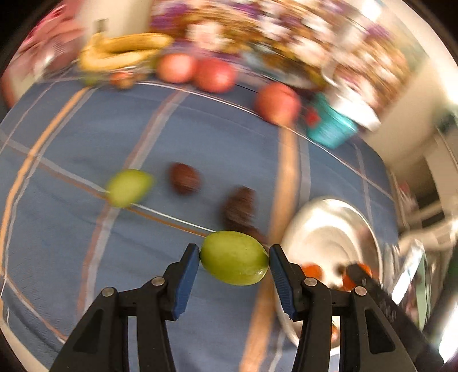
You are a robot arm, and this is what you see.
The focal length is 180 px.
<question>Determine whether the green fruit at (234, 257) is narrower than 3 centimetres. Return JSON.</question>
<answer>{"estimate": false}</answer>
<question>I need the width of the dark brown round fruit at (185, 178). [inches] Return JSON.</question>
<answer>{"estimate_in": 1.3}</answer>
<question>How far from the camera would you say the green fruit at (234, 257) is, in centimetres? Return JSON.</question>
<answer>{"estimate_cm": 10.7}</answer>
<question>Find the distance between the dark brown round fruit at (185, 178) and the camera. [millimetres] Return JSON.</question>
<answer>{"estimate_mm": 182}</answer>
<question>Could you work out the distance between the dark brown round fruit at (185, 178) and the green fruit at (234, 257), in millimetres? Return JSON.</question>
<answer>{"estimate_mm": 108}</answer>
